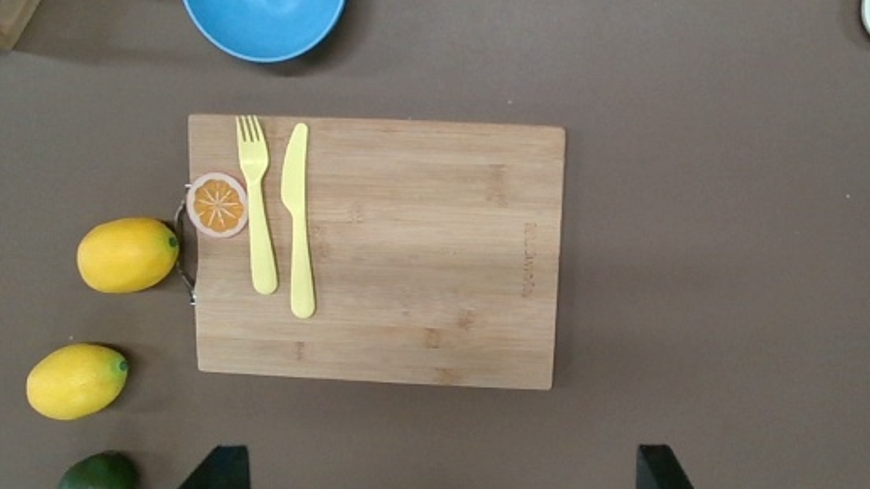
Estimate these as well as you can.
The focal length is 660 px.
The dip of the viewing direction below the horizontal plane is 76°.
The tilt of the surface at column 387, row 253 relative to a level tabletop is 1°.
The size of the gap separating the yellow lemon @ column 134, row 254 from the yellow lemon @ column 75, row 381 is 6.3 cm.
